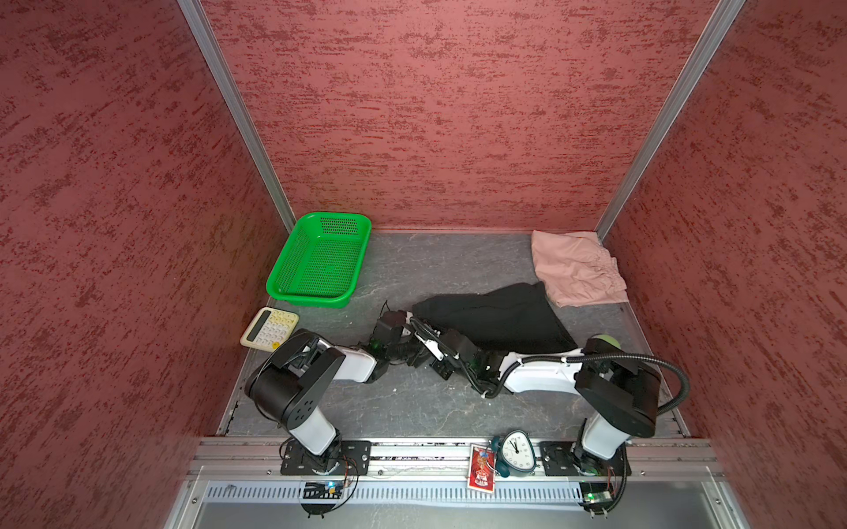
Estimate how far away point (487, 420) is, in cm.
81.5
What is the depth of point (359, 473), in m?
0.73
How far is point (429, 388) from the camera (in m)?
0.86
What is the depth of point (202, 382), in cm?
77.7
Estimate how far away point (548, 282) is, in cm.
105.7
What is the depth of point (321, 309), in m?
1.03
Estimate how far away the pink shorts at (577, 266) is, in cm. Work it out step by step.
Real span ≈ 27.1 cm
Opposite edges: (538, 270), (616, 263)
Span in pixels = √((616 - 538)² + (270 - 263)²) = 78 px
Focal length ≈ 320 px
Depth = focal length · real span / span in pixels = 320 · 27.1 / 78 = 111.2 cm
